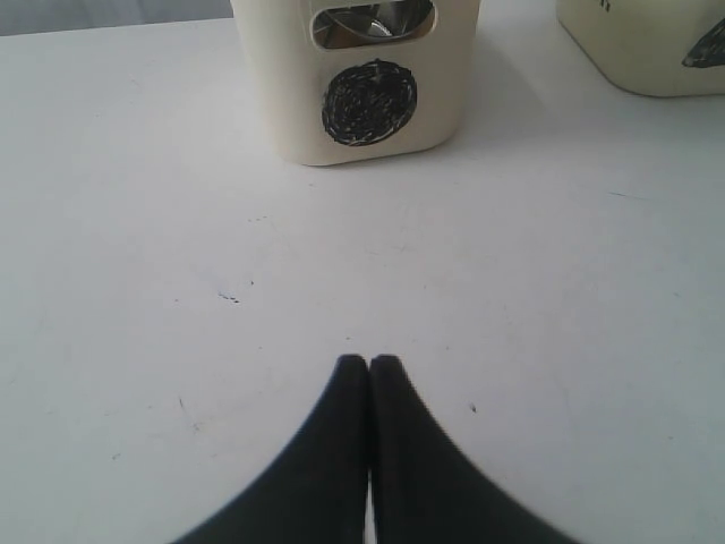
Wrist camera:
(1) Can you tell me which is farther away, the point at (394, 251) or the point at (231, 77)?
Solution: the point at (231, 77)
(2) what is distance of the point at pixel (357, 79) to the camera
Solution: roughly 36.4 centimeters
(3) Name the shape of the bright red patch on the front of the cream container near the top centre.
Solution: The patch is black, not red; it's roughly round.
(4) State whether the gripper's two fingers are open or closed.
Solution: Closed, or very nearly so.
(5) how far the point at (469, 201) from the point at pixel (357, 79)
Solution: roughly 11.0 centimeters
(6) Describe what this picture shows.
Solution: A dark gripper points across a scuffed, pale surface towards a cream container with a cutout and a round black scribbled patch, with part of another cream object at the top right.
